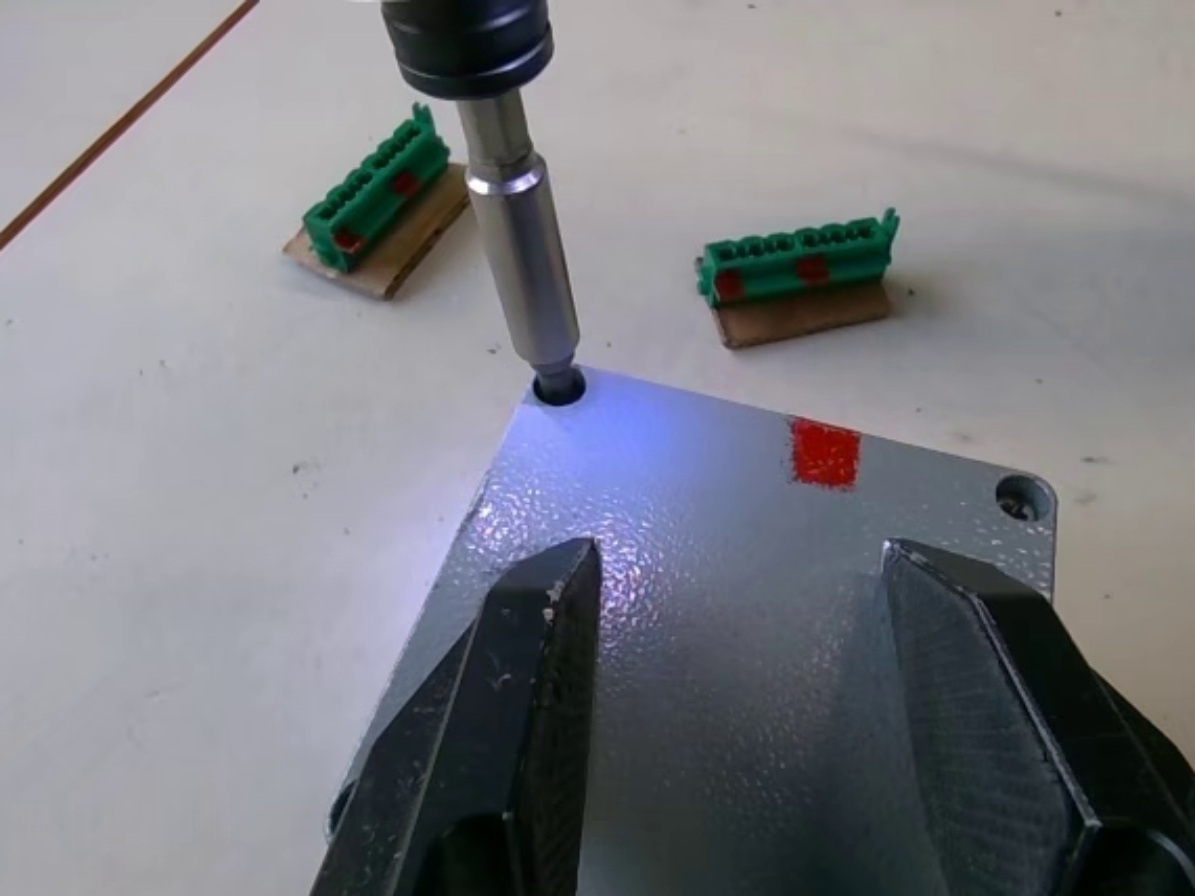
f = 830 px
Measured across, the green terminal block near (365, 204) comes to 1.4 cm.
